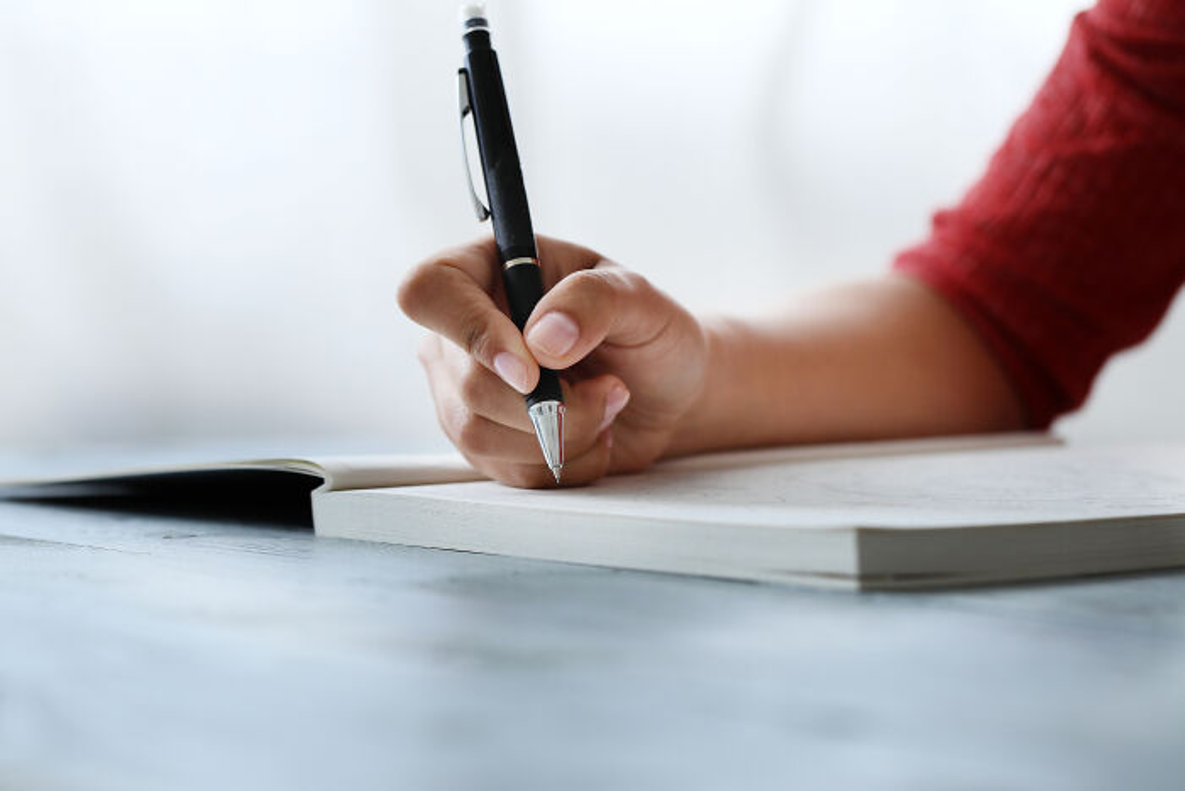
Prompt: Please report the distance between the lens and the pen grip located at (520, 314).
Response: 0.511 metres

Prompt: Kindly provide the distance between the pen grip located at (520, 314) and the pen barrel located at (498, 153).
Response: 0.047 metres

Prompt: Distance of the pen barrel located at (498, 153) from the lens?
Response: 0.520 metres

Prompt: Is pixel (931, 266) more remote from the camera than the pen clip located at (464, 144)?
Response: Yep

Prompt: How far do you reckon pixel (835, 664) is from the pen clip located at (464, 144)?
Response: 0.225 metres

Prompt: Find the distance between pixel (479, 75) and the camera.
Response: 0.523 metres

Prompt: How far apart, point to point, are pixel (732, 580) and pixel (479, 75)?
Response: 0.179 metres

